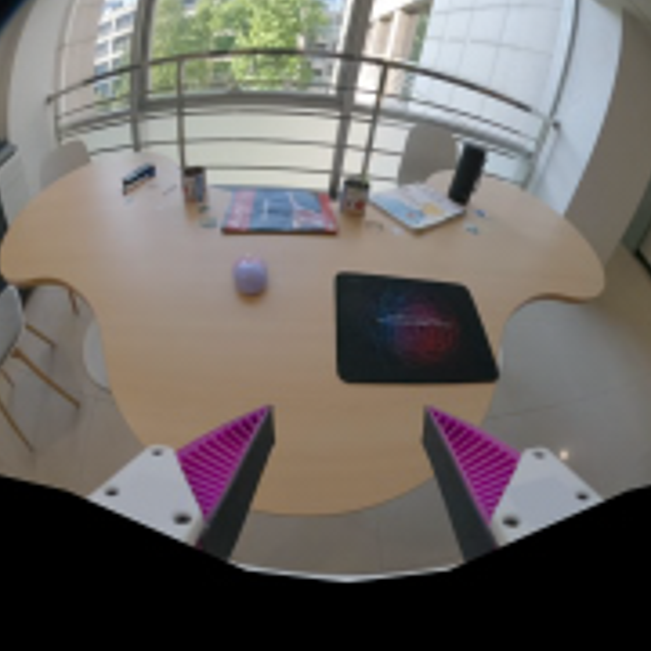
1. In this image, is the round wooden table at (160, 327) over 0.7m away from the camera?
no
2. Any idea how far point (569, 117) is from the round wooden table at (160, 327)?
Around 2.60m, point to point.
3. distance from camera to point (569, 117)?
Roughly 1.32m from the viewpoint.
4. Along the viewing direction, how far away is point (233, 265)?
Roughly 0.62m from the viewpoint.
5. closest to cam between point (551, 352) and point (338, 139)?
Point (551, 352).
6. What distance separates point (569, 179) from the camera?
About 1.51m from the camera.
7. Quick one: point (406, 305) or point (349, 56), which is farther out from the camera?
Point (349, 56), by depth.
